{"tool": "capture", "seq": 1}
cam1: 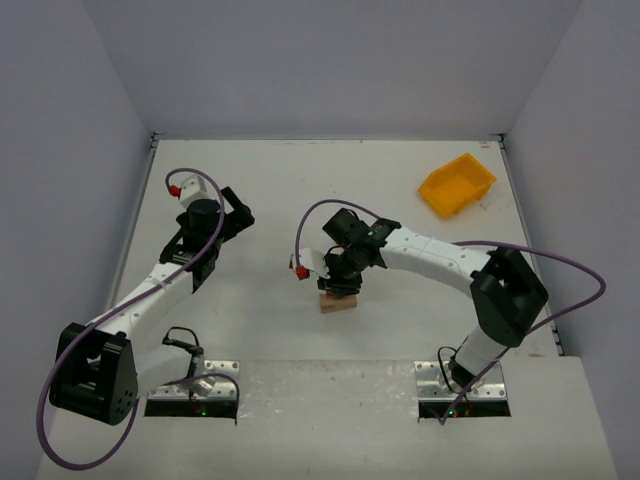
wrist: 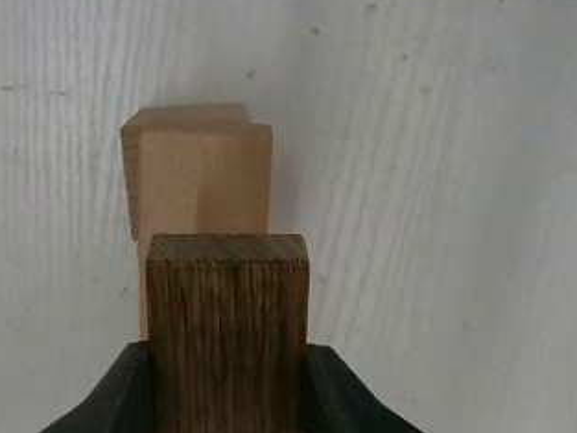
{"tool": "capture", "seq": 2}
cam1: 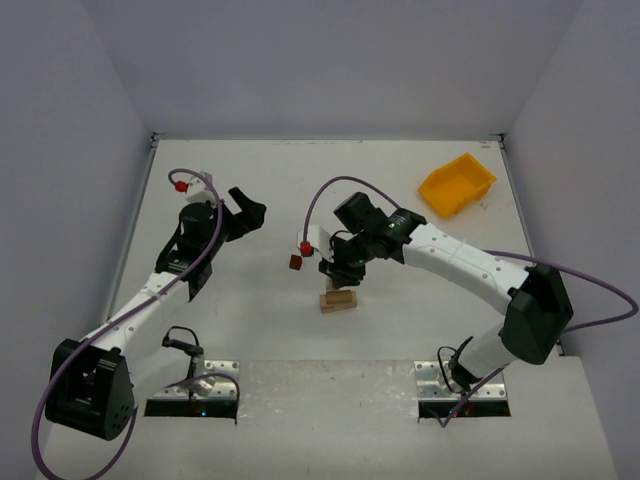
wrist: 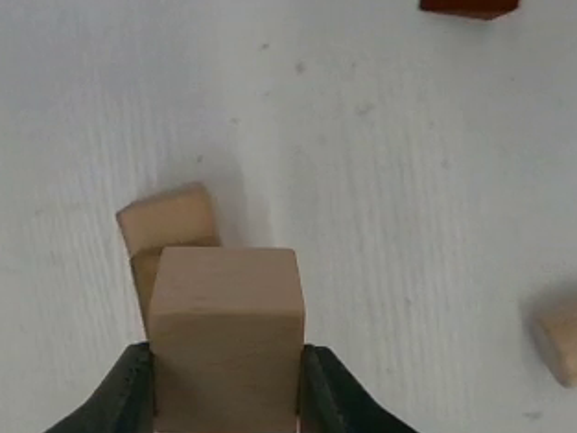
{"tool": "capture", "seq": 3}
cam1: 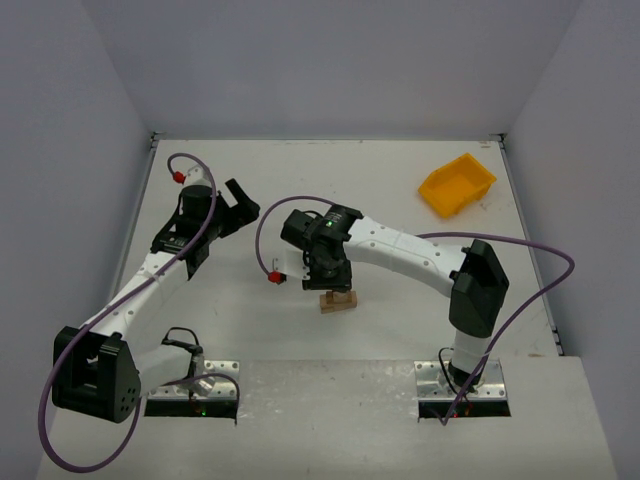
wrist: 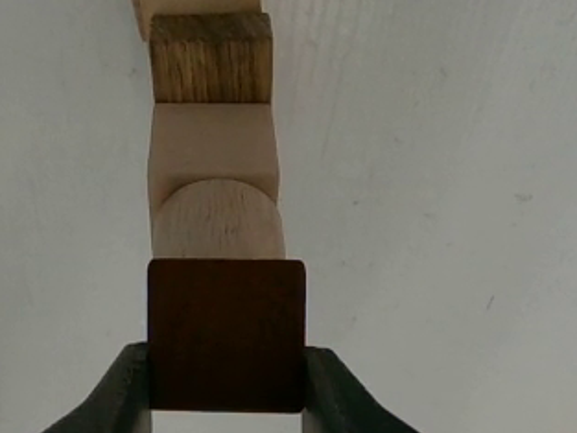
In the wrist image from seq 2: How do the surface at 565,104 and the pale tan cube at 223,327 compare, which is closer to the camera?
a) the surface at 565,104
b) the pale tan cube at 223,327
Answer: b) the pale tan cube at 223,327
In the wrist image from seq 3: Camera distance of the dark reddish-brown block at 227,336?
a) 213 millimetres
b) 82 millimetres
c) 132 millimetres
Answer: c) 132 millimetres
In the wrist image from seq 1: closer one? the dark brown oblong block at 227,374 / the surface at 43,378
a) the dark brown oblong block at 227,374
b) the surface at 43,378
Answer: a) the dark brown oblong block at 227,374
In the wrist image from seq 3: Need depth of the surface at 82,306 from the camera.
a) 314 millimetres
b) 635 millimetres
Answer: a) 314 millimetres
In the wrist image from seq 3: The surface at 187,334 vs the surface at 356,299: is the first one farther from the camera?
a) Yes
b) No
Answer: b) No
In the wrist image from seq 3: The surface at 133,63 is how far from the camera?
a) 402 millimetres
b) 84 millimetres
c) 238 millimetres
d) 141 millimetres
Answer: c) 238 millimetres
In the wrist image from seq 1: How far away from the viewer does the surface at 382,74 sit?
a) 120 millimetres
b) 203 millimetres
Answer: b) 203 millimetres
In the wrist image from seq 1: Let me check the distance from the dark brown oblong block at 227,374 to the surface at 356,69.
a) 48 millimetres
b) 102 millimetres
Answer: b) 102 millimetres
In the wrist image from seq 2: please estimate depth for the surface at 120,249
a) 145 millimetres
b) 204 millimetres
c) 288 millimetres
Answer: c) 288 millimetres
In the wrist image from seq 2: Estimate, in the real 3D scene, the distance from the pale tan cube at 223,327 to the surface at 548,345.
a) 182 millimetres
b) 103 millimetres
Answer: a) 182 millimetres
